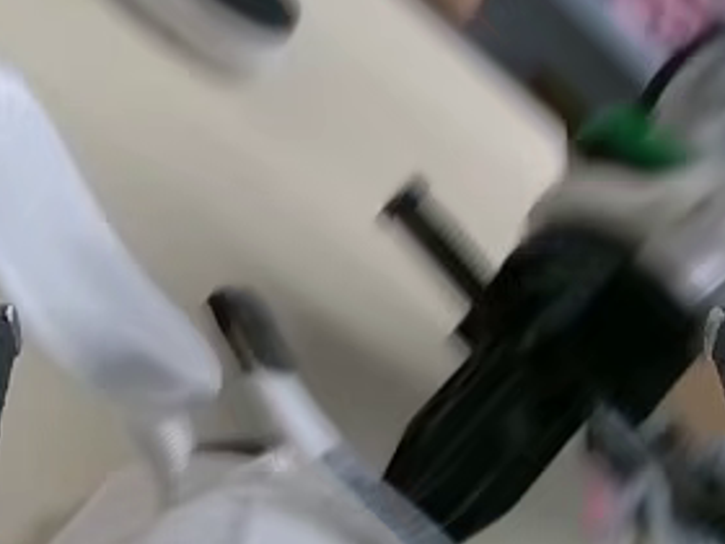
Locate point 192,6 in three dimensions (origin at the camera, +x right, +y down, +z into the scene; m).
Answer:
(-0.068, -0.106, 0.399)

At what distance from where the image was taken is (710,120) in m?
0.297

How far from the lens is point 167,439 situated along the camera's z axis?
179mm

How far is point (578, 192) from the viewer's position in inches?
11.00

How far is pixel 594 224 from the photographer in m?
0.269

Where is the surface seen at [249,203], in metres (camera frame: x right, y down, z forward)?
(-0.042, -0.025, 0.373)

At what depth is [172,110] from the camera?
0.378 m

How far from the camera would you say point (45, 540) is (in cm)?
20.8

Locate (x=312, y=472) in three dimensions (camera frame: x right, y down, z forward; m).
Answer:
(-0.009, 0.035, 0.180)

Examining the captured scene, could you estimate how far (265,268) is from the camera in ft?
1.152

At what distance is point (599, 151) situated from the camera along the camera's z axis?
0.290 meters

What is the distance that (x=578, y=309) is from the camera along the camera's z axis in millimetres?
258

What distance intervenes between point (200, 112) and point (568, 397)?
0.195 metres
